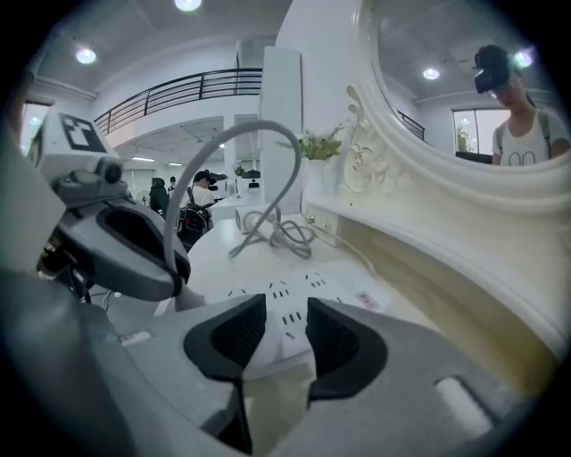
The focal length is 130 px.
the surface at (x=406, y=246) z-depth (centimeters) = 19
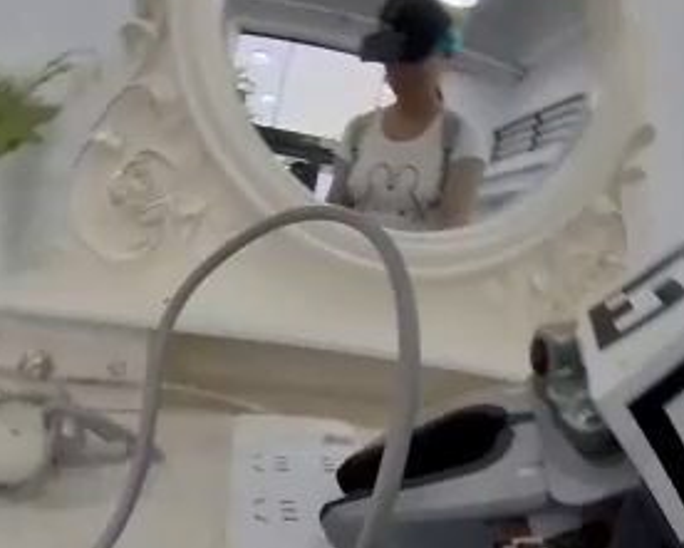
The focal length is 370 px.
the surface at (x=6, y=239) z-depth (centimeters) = 36
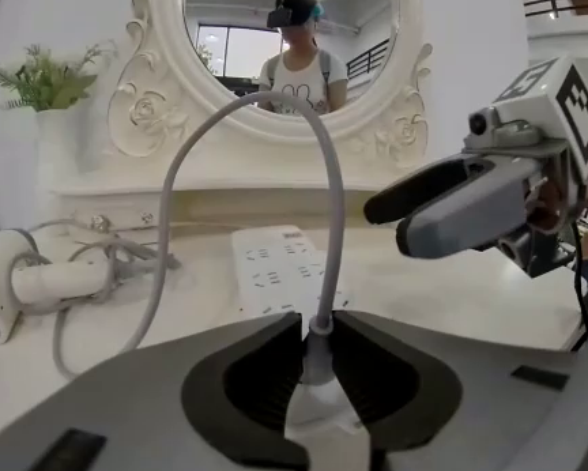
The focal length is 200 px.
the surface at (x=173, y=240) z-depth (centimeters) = 28
